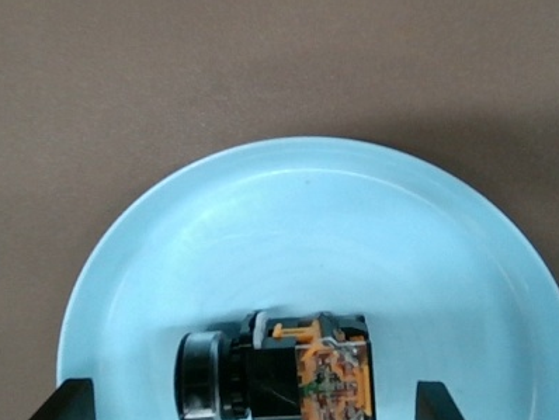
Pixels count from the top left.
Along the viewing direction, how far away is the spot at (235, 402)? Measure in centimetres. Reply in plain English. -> The depth is 18.4 centimeters.
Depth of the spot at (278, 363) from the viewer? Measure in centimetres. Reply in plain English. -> Looks like 18.1 centimeters.
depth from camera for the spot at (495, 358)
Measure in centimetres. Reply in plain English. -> Estimated at 19.4 centimeters.
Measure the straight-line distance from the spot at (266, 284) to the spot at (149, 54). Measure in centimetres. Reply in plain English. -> Looks like 9.6 centimeters.
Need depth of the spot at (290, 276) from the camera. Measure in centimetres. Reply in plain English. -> 20.2 centimeters or so.
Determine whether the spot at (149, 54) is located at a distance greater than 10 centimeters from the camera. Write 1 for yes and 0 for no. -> 1
